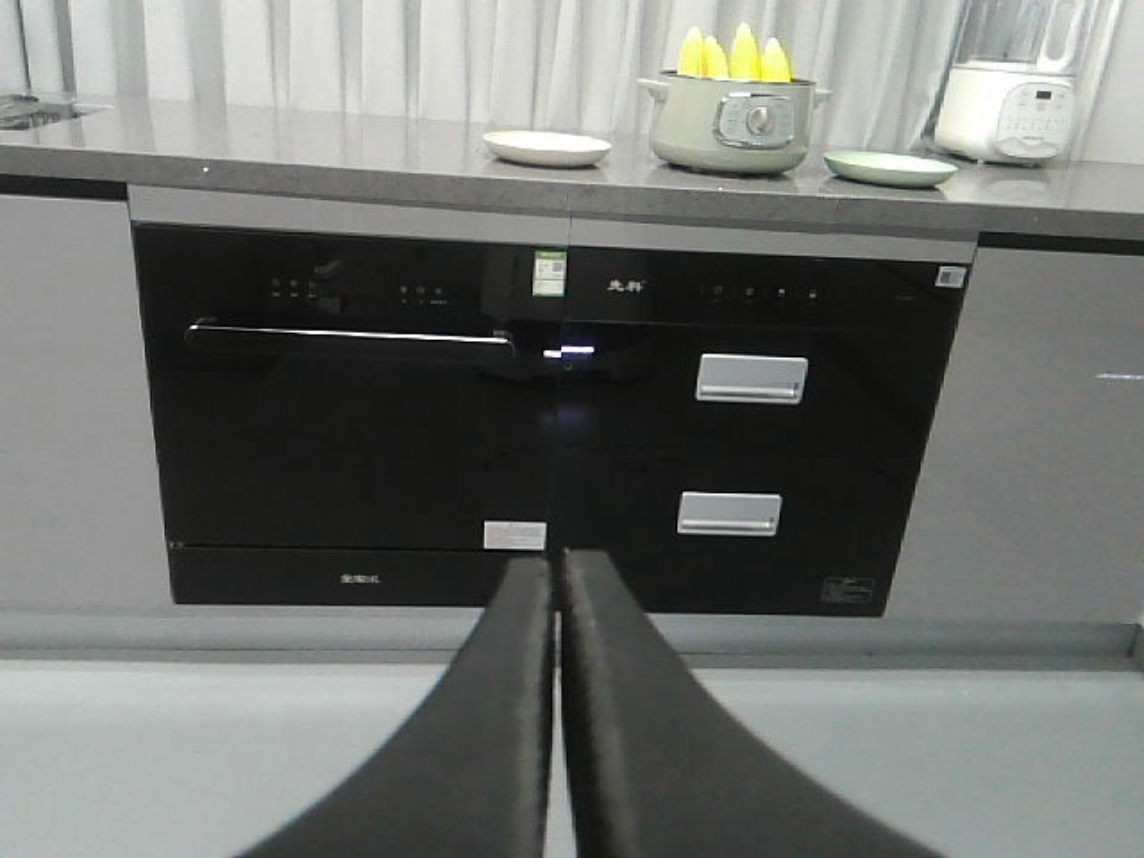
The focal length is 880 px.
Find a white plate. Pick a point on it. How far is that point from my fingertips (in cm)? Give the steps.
Where the fingertips would meet: pixel (552, 611), depth ≈ 12.0 cm
White plate: pixel (565, 152), depth ≈ 126.1 cm
Forward = object depth - fingertip depth = 126.1 - 12.0 = 114.1 cm
Right of the fingertips ≈ 2.1 cm
Down from the fingertips ≈ -37.1 cm
Distance = sqrt(forward^2 + right^2 + down^2) = sqrt(114.1^2 + 2.1^2 + (-37.1)^2) = 120.0 cm
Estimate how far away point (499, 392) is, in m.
1.310
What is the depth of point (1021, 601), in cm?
153.0
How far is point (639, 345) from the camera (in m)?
1.299
